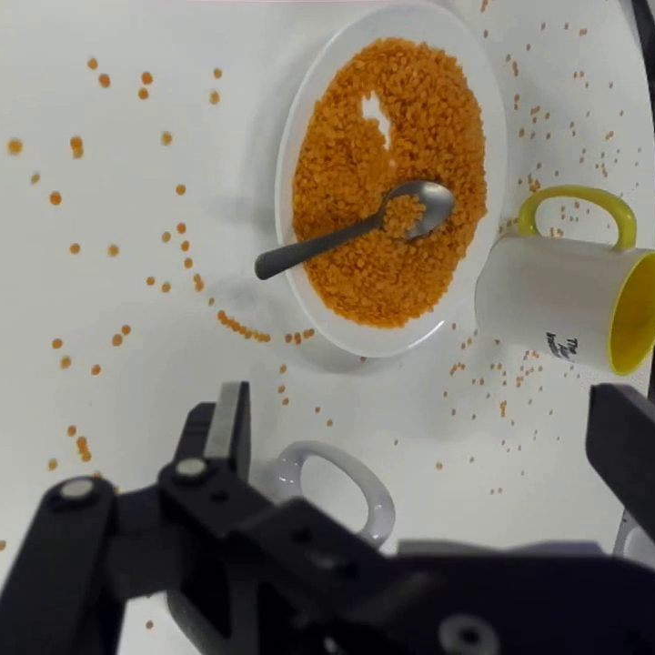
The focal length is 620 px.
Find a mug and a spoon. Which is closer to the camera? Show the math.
Mug: pixel (571, 294), depth ≈ 38.5 cm
Spoon: pixel (277, 260), depth ≈ 27.9 cm
Comparison: 27.9 < 38.5
Closer: spoon
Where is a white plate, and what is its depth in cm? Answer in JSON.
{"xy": [409, 28], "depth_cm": 32.1}
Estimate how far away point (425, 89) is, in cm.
33.3
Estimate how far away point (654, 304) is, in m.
0.42
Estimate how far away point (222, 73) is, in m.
0.27
